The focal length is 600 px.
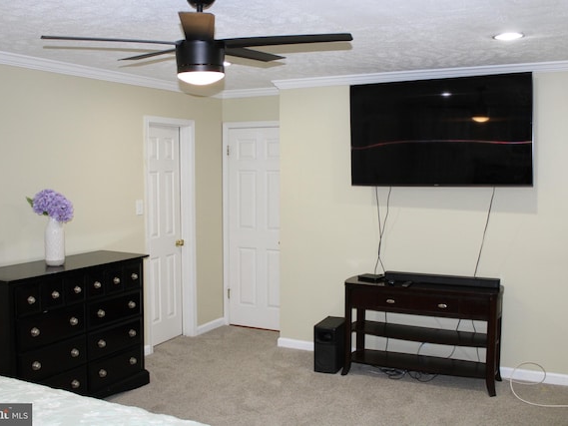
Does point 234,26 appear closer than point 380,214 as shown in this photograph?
Yes

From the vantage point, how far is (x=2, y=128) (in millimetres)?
3917

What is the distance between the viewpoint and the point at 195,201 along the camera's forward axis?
5.65 meters

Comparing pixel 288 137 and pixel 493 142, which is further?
pixel 288 137

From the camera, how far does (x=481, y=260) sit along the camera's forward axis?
15.1ft

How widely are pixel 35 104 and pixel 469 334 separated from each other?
3548 mm

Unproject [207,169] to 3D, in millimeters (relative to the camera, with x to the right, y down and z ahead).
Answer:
(-748, -427, 5811)

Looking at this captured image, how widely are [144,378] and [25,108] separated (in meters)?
2.10

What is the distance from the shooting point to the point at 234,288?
609 centimetres

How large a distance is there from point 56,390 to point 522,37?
10.1 ft

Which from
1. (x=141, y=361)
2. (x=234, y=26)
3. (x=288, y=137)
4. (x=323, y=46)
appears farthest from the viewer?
(x=288, y=137)

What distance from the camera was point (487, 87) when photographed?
4.32m

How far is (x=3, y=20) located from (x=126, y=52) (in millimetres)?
959

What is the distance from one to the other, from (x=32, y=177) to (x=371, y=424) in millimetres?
2806

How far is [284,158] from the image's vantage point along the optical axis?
5.30 meters

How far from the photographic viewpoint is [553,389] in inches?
170

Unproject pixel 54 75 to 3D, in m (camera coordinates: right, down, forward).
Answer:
(-1.64, -0.98, 4.26)

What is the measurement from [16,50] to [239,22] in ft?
5.36

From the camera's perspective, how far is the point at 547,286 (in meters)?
4.42

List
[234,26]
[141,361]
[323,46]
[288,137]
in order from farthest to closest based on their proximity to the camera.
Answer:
[288,137]
[141,361]
[323,46]
[234,26]

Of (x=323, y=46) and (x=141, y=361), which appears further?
(x=141, y=361)

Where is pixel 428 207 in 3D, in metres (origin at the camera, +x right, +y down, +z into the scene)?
(1.15, -0.05, 4.75)

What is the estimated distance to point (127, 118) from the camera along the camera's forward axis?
488 centimetres
